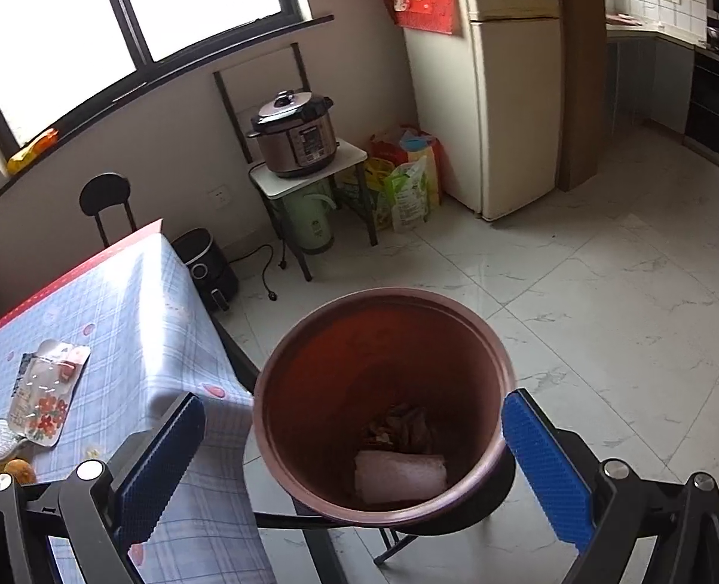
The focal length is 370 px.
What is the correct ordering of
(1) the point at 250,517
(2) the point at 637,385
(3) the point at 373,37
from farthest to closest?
(3) the point at 373,37
(2) the point at 637,385
(1) the point at 250,517

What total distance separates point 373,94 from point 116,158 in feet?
3.831

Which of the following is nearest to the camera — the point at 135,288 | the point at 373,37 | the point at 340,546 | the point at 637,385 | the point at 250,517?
the point at 250,517

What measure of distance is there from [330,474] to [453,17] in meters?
1.328

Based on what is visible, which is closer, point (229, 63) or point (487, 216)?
point (229, 63)

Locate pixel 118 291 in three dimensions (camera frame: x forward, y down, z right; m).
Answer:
(0.501, 0.000, -0.387)

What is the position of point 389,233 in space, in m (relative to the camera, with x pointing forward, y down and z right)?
(1.609, -0.258, 0.135)

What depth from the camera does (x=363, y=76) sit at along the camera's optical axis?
1.458 metres

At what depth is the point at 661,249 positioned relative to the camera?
1216 millimetres

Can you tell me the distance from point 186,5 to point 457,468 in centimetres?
174.6

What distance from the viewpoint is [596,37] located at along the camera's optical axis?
106.8cm

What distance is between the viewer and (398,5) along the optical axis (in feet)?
3.745

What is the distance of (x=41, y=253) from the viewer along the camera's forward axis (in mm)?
1143

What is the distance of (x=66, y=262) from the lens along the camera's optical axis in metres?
1.241

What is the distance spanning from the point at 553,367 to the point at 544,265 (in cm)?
46.0

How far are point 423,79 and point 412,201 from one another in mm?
538

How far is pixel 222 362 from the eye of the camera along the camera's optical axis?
1.430 ft

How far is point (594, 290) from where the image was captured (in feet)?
3.853

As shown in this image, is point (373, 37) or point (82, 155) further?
point (373, 37)

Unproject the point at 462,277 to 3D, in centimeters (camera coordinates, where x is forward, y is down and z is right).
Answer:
(135.7, -5.6, 39.2)

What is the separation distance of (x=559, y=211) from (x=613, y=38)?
41.59 inches

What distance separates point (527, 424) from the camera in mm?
91

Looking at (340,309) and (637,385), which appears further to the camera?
(637,385)
